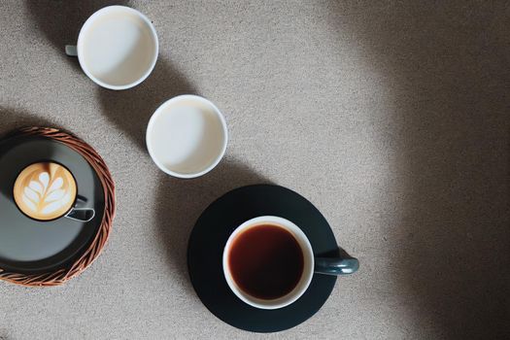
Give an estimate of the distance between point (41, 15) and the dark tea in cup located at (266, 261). Approximately 0.336 m.
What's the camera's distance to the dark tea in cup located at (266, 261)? Approximately 0.732 m.
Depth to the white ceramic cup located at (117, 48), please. Approximately 0.746 m.
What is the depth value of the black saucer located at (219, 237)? Approximately 0.743 m.
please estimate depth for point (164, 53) Approximately 0.779 m.
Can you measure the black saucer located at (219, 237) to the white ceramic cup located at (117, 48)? Approximately 0.212 m.
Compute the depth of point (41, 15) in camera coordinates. Approximately 0.765 m.
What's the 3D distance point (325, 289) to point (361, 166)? Approximately 0.135 m.
